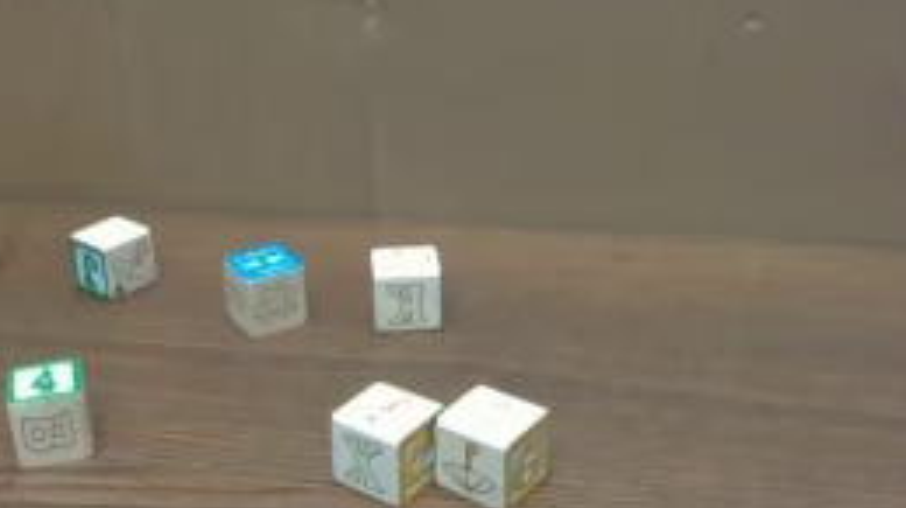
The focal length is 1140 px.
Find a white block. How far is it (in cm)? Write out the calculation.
Location: (383, 425)
Edges: (378, 497), (389, 386)
Span in the image = √((389 − 378)² + (497 − 386)²) = 112 px
True span ≈ 4.1 cm
Distance = focal length × true span / span in the image = 1140 × 4.1 / 112 = 41.7 cm
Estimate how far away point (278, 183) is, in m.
0.66
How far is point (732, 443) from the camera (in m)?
0.43
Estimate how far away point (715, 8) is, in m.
0.54
